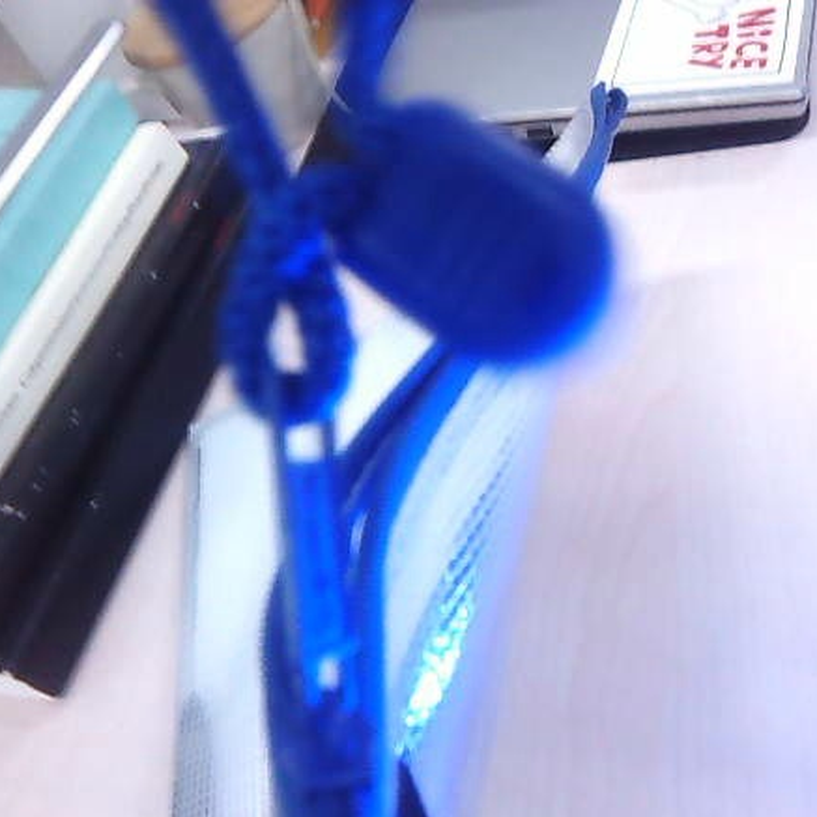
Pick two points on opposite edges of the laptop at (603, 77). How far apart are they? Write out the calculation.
True span ≈ 21.5 cm
Edge pixels: (386, 77), (806, 77)
Span in the image = 806 − 386 = 420 px
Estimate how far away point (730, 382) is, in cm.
31.5
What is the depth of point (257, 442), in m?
0.369
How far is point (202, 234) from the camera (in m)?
0.418
